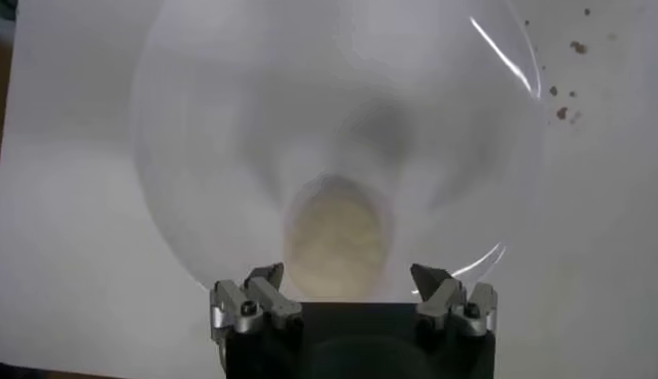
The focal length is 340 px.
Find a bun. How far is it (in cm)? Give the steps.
Pixel: (336, 240)
Opposite edges: (294, 227), (380, 268)
Size in the image = √((380 − 294)² + (268 − 227)²) = 95 px
True size ≈ 8.1 cm
Depth = focal length × true size ÷ size in the image = 340 × 8.1 ÷ 95 = 29.0 cm
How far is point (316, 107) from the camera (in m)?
0.273
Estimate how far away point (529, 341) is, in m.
0.309
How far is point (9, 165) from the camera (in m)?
0.265
